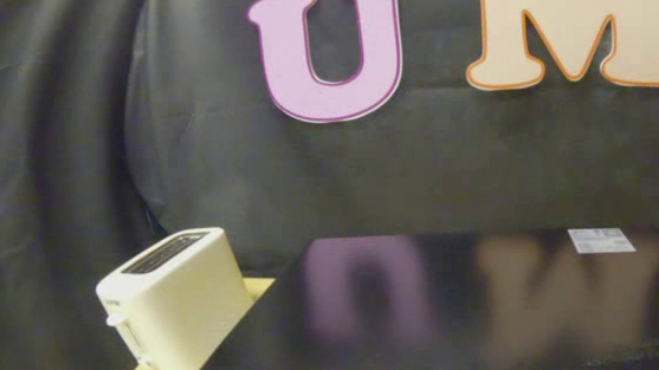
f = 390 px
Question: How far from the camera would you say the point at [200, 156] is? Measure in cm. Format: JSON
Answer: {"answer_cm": 76.7}

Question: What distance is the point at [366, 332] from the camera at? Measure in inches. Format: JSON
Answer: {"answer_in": 8.0}

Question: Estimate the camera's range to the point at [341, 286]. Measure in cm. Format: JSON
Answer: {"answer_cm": 26.2}

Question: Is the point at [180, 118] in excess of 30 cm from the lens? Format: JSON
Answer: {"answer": true}

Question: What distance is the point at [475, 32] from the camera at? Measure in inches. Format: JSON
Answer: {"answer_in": 20.6}

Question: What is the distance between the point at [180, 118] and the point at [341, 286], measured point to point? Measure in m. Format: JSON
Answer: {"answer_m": 0.649}

